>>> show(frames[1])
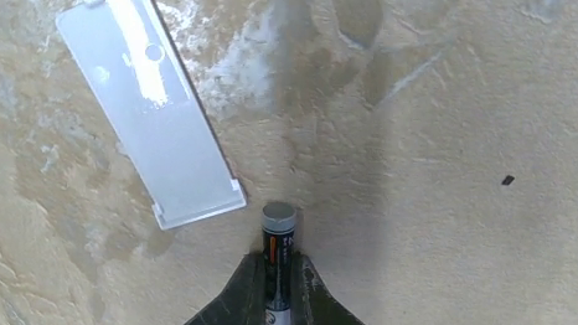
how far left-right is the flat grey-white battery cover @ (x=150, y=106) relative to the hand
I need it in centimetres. 3.2 cm to the left.
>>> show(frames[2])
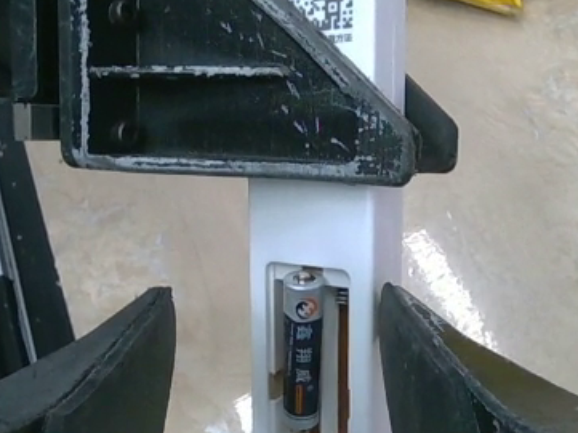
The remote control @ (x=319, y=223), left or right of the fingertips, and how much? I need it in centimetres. 1.1 cm to the right.
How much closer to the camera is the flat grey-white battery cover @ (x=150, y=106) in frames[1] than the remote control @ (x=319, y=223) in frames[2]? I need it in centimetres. 2.7 cm.
